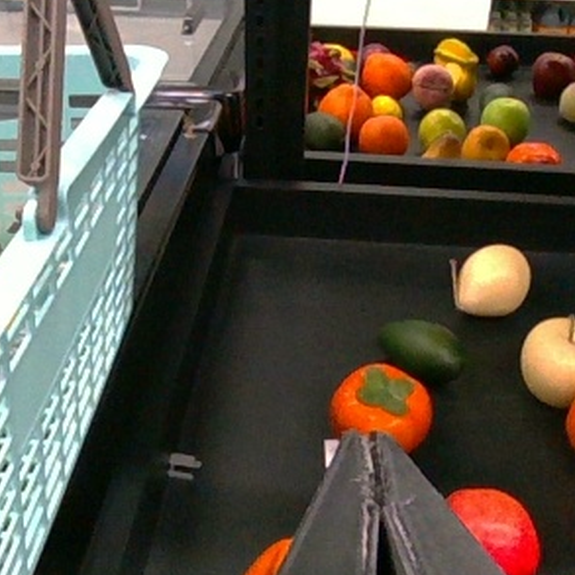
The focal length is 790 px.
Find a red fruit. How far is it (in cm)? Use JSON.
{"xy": [501, 524], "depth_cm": 53.1}
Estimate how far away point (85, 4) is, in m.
0.34
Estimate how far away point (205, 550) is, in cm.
58.4
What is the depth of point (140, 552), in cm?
55.2
